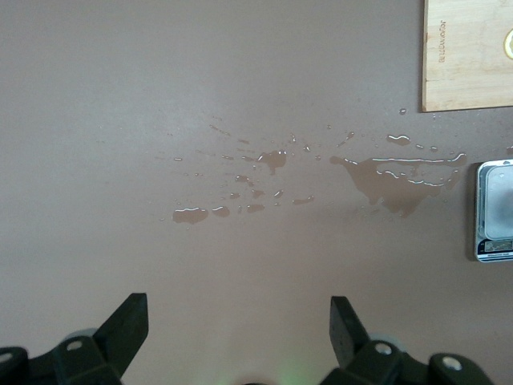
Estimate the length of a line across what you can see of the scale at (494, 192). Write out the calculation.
True size ≈ 20.1 cm
Opposite edges: (494, 161), (494, 261)
Size in the image = 261 − 161 = 100 px
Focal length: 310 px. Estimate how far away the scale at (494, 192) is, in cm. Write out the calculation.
Depth = focal length × true size / size in the image = 310 × 20.1 / 100 = 62.3 cm
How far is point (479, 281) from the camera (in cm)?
64.9
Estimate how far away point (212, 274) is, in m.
0.66
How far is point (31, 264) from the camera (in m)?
0.66
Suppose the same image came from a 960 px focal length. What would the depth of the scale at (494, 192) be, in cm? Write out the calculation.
Depth = focal length × true size / size in the image = 960 × 20.1 / 100 = 193.0 cm
